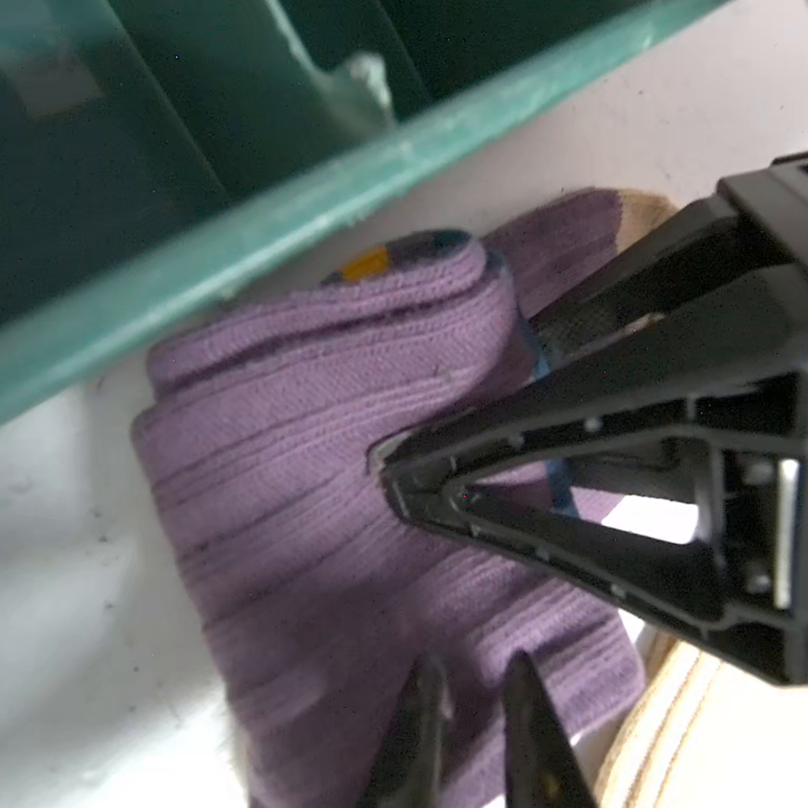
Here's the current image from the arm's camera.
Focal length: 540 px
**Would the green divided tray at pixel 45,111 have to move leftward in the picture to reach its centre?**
No

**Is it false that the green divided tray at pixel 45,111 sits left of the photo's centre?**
No

